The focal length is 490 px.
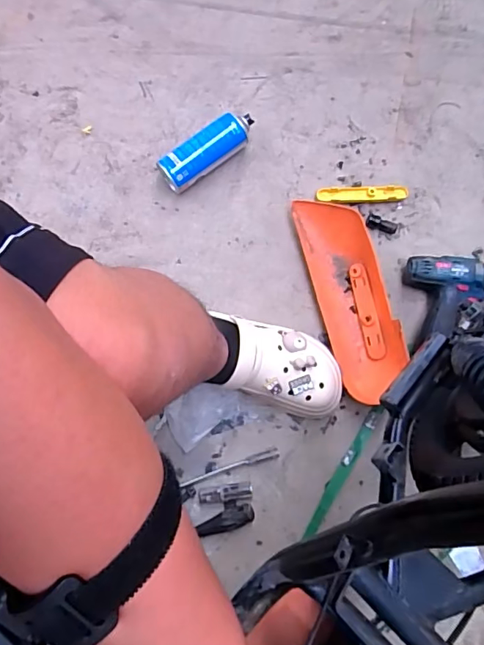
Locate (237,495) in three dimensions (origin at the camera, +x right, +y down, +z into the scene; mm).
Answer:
(-8, 253, 760)

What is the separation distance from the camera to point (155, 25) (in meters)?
0.867

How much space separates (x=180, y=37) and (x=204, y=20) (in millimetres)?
59

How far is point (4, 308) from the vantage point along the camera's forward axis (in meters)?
0.184

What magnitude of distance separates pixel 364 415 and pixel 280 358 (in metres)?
0.170

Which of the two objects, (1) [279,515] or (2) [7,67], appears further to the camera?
(2) [7,67]

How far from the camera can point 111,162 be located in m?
0.848

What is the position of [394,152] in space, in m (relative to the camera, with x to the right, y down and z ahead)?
(0.273, -0.309, 0.854)

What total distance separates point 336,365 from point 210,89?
21.72 inches

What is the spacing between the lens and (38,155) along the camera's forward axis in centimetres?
86.0

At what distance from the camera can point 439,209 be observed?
83.9 cm

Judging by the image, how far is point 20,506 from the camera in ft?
0.614

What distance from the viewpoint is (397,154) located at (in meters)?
0.852

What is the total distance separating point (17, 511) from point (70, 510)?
0.019 metres

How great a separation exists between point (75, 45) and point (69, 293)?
817 millimetres

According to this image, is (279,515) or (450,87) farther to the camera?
(450,87)

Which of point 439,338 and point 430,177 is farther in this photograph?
point 430,177

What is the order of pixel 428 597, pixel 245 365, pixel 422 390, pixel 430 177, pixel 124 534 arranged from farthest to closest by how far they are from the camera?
pixel 430 177, pixel 245 365, pixel 422 390, pixel 428 597, pixel 124 534

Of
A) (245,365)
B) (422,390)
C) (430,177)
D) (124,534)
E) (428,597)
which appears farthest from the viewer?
(430,177)

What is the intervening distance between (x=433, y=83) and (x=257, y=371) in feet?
2.111

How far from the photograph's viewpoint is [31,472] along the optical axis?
0.602 ft

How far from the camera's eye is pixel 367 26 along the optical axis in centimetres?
89.4

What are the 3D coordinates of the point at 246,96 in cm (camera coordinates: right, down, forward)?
(0.7, -42.3, 86.3)
